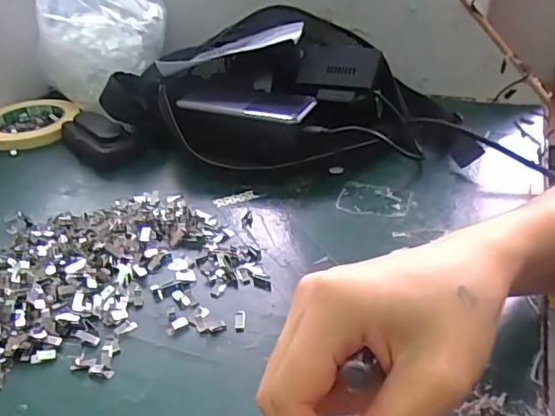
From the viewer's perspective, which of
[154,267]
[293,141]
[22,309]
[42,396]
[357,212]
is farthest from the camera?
[293,141]

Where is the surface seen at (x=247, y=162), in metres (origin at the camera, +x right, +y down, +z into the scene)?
(-0.028, -0.041, 0.504)

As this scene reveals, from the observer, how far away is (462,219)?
423 mm

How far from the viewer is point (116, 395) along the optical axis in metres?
0.298

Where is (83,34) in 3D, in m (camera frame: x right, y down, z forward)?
(-0.204, -0.183, 0.573)

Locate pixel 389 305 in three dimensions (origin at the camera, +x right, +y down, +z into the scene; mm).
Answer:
(40, 35, 201)

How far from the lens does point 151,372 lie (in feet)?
1.021

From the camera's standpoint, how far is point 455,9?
0.564 metres

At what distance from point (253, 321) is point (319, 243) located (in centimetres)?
9.1

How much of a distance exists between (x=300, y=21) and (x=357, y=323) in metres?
0.429

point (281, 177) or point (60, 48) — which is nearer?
point (281, 177)

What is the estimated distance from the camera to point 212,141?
19.62 inches

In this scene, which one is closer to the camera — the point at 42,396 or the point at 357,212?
the point at 42,396

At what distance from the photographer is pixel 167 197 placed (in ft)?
1.523

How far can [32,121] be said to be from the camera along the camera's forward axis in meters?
0.622

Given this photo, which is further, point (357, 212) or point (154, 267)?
point (357, 212)

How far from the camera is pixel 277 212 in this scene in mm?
440

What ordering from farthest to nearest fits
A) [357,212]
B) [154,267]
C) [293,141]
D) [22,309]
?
[293,141], [357,212], [154,267], [22,309]

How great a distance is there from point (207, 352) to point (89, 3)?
47.0 centimetres

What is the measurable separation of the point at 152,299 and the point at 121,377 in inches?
2.51

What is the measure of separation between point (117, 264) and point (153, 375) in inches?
3.97

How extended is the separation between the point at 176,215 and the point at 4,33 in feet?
1.199

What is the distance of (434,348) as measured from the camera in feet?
0.661
